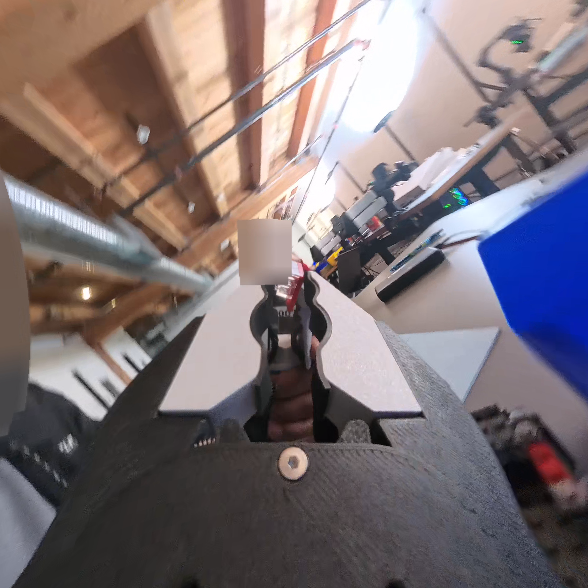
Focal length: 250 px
Measured from the camera, pixel 168,367 is 0.07 meters away.
Weighing pixel 421,146 against pixel 485,113 for camera distance, the nearer is pixel 485,113.
The distance from the camera to pixel 553,355 is 0.11 meters.
When pixel 483,250 and pixel 190,188 are compared by distance to the camera, the closer is pixel 483,250.
Looking through the camera, pixel 563,108 is about 2.53 meters away.
